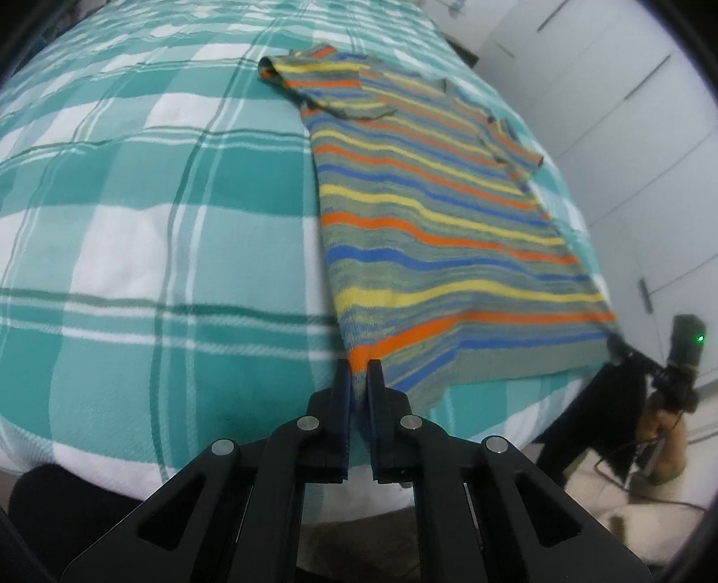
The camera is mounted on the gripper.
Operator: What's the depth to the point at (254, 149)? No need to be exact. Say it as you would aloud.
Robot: twenty centimetres
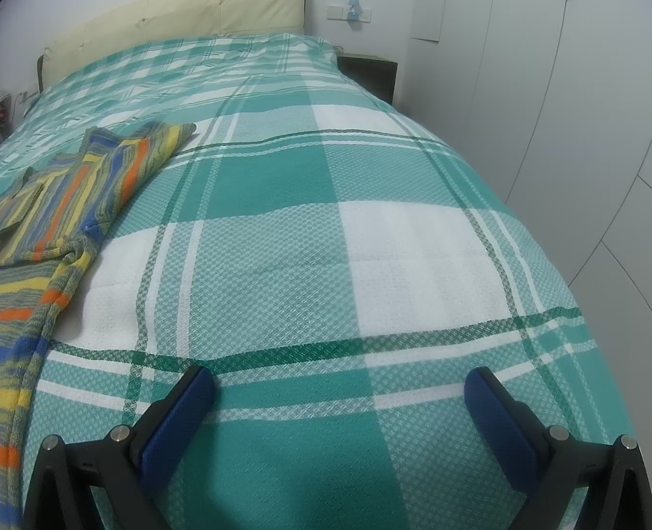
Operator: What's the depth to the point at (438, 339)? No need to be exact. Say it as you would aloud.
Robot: eleven centimetres
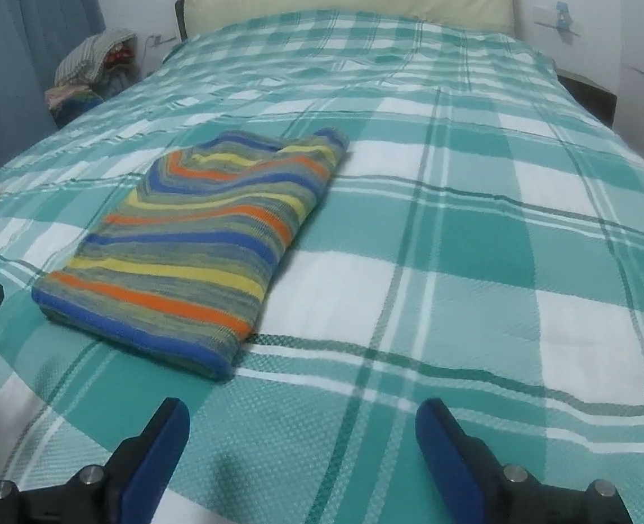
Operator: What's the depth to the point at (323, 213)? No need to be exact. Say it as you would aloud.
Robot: twenty-six centimetres
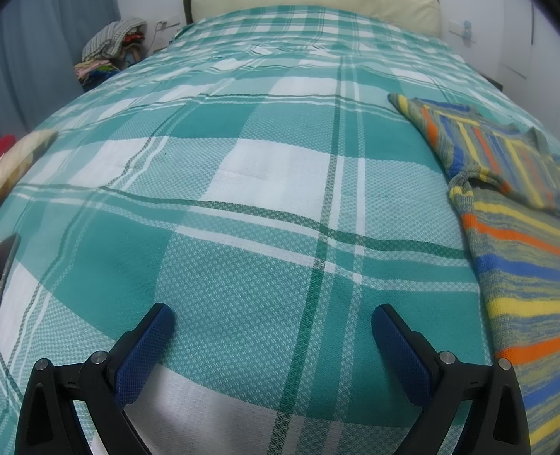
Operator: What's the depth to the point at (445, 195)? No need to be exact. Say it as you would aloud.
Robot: thirteen centimetres
